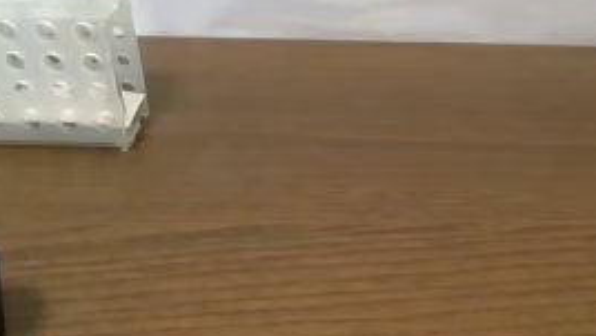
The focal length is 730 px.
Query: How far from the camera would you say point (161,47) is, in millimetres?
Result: 617 millimetres
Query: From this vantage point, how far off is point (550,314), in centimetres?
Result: 33.7 centimetres
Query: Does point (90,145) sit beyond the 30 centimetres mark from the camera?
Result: Yes
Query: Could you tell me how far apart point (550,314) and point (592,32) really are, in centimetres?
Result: 34.8 centimetres
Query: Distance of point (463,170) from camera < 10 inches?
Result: No
